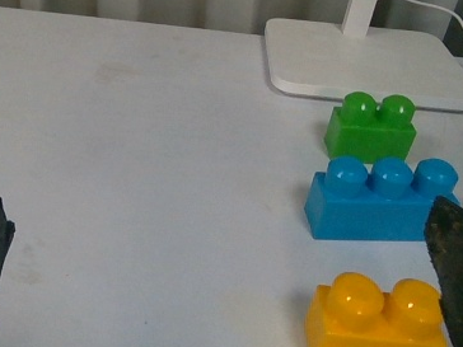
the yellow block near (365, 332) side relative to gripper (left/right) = right
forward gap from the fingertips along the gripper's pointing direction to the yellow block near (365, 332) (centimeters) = 8.8
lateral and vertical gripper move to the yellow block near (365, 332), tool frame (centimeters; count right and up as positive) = 9.2, -15.5
